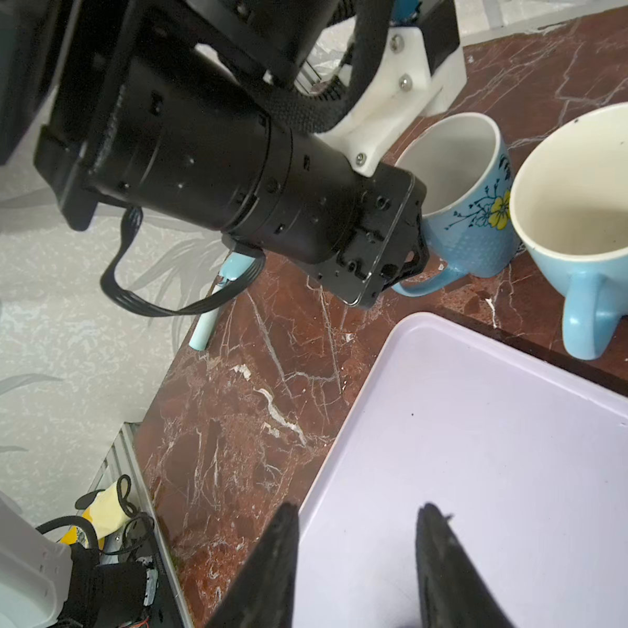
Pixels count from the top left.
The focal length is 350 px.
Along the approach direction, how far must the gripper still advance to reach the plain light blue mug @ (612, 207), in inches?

6.8

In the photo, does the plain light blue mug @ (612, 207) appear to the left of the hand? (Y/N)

N

